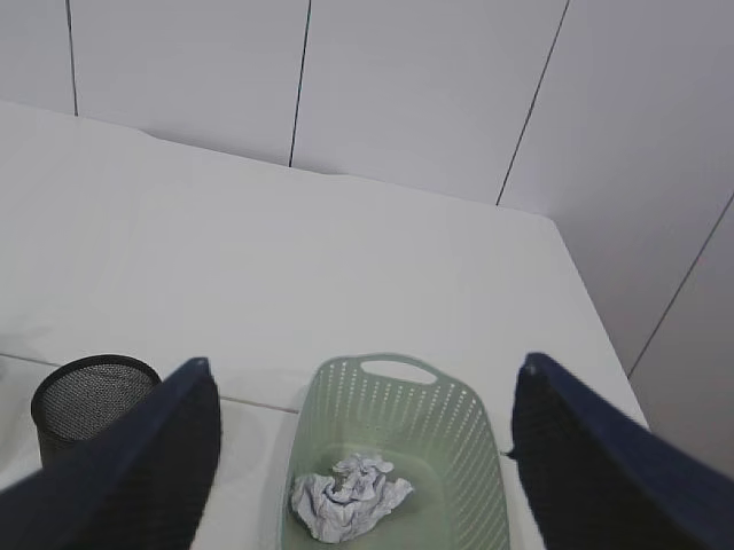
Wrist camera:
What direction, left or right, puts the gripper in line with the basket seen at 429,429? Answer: right
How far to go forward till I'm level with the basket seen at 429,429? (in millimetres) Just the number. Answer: 301
